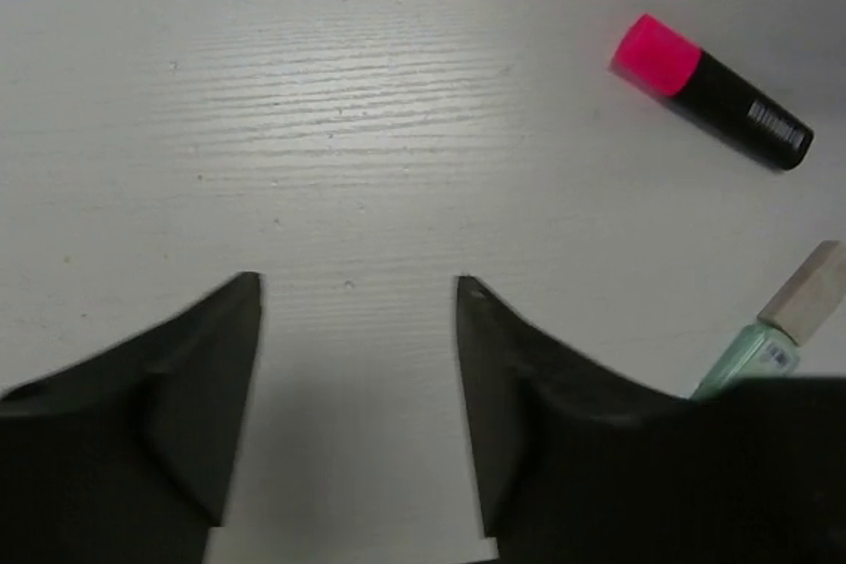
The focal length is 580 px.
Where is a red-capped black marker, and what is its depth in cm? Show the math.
Location: (661, 57)
Opposite edges: (626, 35), (805, 154)
Apparent size = sqrt((805 - 626)^2 + (154 - 35)^2) = 215 px
Actual size: about 10.6 cm
Depth = focal length * actual size / apparent size = 580 * 10.6 / 215 = 28.6 cm
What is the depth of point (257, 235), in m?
0.260
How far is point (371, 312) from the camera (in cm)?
26.5
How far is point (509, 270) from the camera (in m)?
0.273
